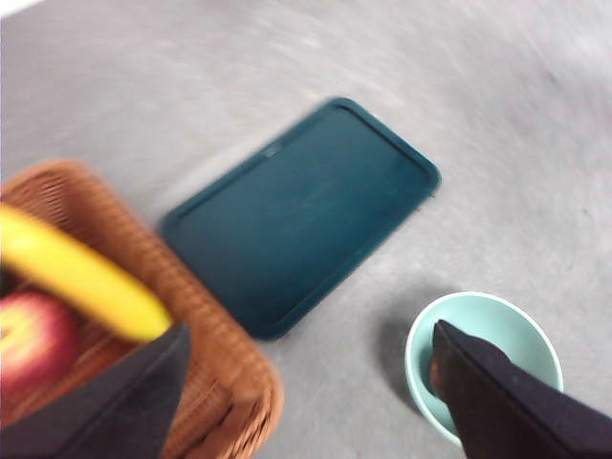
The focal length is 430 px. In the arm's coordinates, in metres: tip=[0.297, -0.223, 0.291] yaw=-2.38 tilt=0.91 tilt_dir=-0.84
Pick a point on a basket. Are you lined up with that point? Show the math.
Basket: pixel (230, 383)
Spot straight below the gripper: (304, 440)
Offset right in the image ~ -0.057 m
Offset up in the image ~ 0.037 m
Image right, in the arm's axes = (cos(yaw), sin(yaw)) = (cos(-2.38), sin(-2.38)) = (-0.724, -0.690)
Image up, in the arm's axes = (-sin(yaw), cos(yaw)) = (0.690, -0.724)
Move = offset right * image right + offset up * image up = -0.057 * (-0.724, -0.690) + 0.037 * (0.690, -0.724) = (0.067, 0.013) m
Goal = tip + move = (0.297, -0.223) + (0.067, 0.013) = (0.364, -0.210) m
Length of the move = sqrt(0.067**2 + 0.013**2) = 0.068 m
Lined up (within 0.02 m)? 0.068 >= 0.02, so no
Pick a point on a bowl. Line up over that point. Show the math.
Bowl: pixel (507, 330)
Spot straight below the gripper: (304, 440)
Offset right in the image ~ 0.171 m
Offset up in the image ~ 0.082 m
Image right, in the arm's axes = (cos(yaw), sin(yaw)) = (cos(-2.38), sin(-2.38)) = (-0.724, -0.690)
Image up, in the arm's axes = (-sin(yaw), cos(yaw)) = (0.690, -0.724)
Move = offset right * image right + offset up * image up = 0.171 * (-0.724, -0.690) + 0.082 * (0.690, -0.724) = (-0.067, -0.177) m
Goal = tip + move = (0.297, -0.223) + (-0.067, -0.177) = (0.230, -0.400) m
Length of the move = sqrt((-0.067)**2 + (-0.177)**2) = 0.189 m
Lined up already (within 0.02 m)? 0.189 >= 0.02, so no
